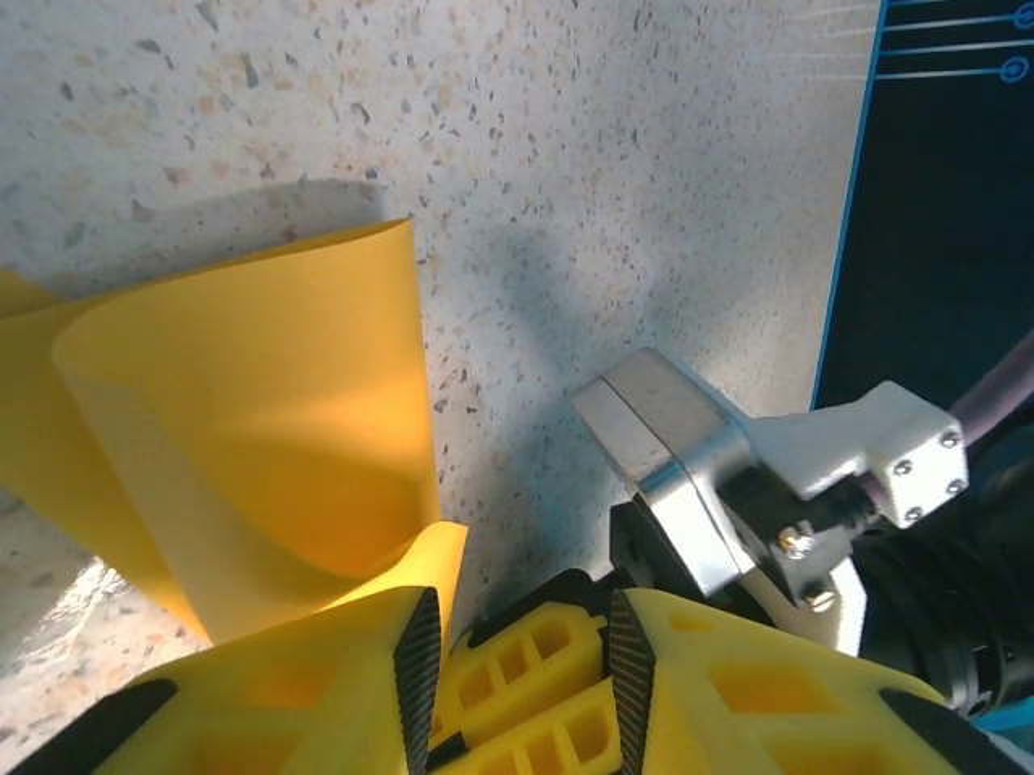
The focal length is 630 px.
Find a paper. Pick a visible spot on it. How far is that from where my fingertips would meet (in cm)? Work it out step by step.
Where the fingertips would meet: at (525, 617), depth ≈ 9.3 cm
Paper: at (220, 423), depth ≈ 10.5 cm
Ahead = object depth - fingertip depth = 10.5 - 9.3 = 1.2 cm
Right of the fingertips ≈ -5.1 cm
Down from the fingertips ≈ -2.8 cm
Distance = √(ahead² + right² + down²) = √(1.2² + (-5.1)² + (-2.8)²) = 5.9 cm
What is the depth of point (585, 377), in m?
0.204
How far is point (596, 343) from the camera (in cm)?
20.6
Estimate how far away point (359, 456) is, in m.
0.129
